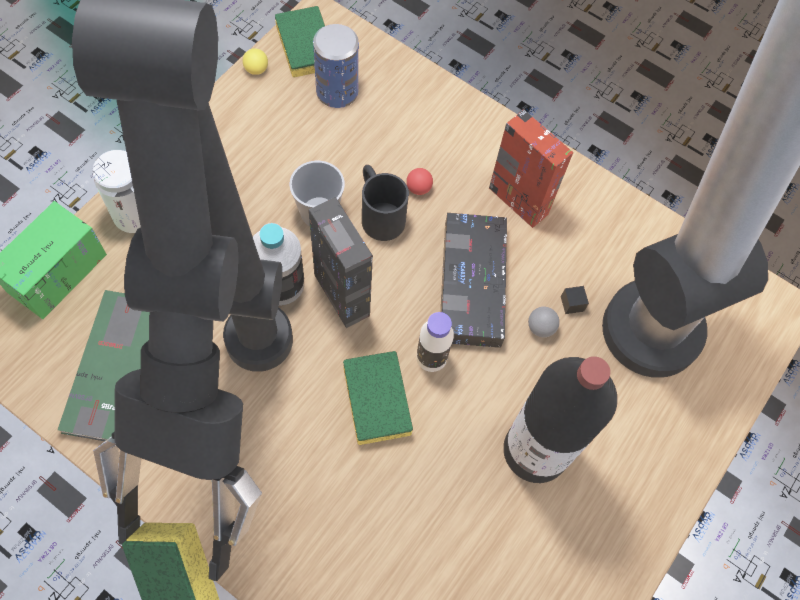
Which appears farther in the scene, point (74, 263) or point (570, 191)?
point (570, 191)

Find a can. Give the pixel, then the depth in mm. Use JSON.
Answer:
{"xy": [336, 65], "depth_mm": 1274}

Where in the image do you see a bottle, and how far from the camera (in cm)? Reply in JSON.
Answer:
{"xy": [560, 418], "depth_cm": 92.6}

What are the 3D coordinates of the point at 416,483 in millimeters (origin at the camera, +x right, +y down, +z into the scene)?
(21, 237, 1136)

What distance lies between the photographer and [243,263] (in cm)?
91.1

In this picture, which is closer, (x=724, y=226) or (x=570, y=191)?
(x=724, y=226)

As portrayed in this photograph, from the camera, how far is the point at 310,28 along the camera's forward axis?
1401mm

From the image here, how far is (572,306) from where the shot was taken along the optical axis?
1222 millimetres

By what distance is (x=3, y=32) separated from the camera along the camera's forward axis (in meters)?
2.475

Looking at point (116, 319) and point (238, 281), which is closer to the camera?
point (238, 281)

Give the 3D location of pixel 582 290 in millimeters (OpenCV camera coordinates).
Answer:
(256, -13, 1231)

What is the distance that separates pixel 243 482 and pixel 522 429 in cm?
37.8

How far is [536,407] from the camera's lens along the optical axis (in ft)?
3.135

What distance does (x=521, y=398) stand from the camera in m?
1.190

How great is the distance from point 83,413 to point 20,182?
1.358 metres

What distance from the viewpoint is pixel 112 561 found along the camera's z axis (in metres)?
1.905

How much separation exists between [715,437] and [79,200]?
1713mm

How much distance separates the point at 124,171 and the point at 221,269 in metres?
0.541

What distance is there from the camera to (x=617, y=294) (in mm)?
1224
